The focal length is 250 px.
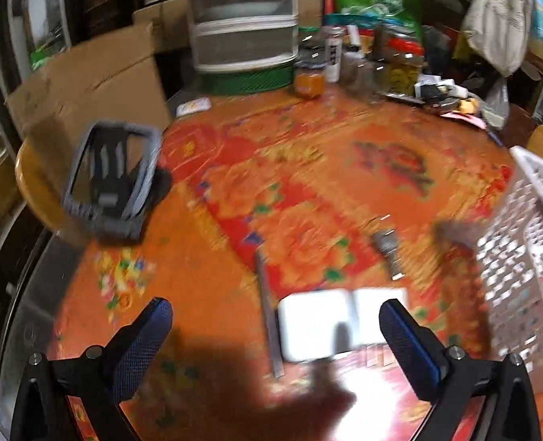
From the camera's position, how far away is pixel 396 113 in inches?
16.78

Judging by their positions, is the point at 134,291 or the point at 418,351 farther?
the point at 134,291

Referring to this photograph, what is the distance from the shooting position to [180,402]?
13.8 centimetres

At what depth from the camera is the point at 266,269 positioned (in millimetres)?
215

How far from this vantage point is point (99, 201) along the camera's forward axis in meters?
0.227

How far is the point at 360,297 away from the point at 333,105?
15.61 inches

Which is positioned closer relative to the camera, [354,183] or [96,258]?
[96,258]

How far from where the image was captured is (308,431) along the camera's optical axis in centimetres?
12.4

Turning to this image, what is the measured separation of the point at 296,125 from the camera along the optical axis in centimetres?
37.9

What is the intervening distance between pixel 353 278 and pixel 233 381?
13.3cm

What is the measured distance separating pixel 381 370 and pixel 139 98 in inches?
17.27

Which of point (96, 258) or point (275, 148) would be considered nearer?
point (96, 258)

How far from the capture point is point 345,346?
13.7 centimetres

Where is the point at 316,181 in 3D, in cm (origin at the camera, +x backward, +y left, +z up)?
(-28.8, -5.3, 4.6)

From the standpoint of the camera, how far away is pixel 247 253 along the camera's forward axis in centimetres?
22.6

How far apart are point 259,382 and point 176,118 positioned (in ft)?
1.485

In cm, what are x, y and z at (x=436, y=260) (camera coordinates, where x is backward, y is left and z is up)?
(-20.9, -17.0, -4.0)

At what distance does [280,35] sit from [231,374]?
1.907ft

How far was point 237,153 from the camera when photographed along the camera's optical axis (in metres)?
0.330

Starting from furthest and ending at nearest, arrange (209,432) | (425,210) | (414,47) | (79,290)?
(414,47), (425,210), (79,290), (209,432)

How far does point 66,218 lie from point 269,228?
0.980 ft

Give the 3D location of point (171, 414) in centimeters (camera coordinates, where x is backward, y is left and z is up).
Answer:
(-13.1, 7.7, -14.6)

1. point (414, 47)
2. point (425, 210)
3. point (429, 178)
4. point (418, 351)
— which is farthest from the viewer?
point (414, 47)
